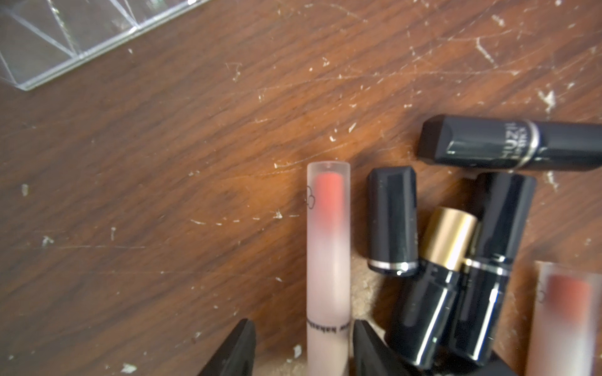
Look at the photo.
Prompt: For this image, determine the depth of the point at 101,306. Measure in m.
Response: Maybe 0.099 m.

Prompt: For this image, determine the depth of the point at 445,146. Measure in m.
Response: Maybe 0.087 m.

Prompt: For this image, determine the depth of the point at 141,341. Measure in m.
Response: Maybe 0.100 m.

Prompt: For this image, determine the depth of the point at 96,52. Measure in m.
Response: Maybe 0.095 m.

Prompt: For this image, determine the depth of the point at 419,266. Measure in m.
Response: Maybe 0.094 m.

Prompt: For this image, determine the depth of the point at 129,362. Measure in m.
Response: Maybe 0.101 m.

